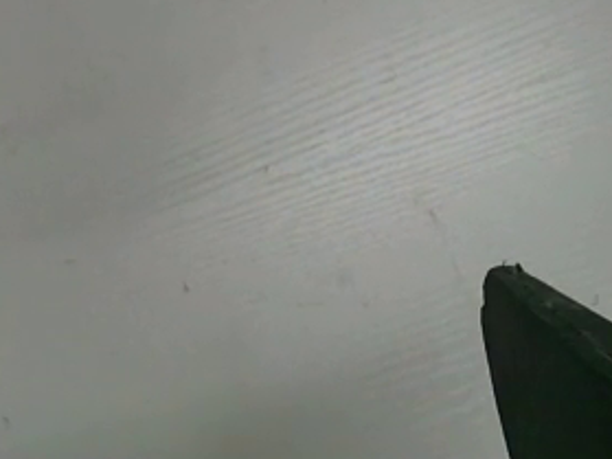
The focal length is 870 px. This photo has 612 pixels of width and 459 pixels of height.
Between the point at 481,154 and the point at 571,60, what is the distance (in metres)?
0.052

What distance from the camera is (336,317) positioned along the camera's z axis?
33.7cm

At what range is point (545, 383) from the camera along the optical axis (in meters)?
0.119

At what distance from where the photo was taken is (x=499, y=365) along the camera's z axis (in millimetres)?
142

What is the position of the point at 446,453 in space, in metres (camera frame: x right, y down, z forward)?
(0.052, 0.084, 0.334)

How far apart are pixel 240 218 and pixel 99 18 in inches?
3.92

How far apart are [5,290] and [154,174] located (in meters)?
0.075

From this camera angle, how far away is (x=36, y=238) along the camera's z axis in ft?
1.114

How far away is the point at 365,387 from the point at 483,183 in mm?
91

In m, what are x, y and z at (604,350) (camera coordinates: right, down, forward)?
(0.035, 0.014, 0.105)

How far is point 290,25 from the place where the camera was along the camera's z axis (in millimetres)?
343

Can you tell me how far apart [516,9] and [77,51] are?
0.577ft

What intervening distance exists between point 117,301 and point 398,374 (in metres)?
0.112

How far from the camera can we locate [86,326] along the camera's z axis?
0.337 metres

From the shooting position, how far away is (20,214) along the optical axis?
13.39 inches

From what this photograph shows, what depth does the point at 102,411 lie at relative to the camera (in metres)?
0.336

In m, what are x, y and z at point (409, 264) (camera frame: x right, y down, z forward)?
(0.039, 0.013, 0.338)

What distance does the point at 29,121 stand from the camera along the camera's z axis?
13.46 inches
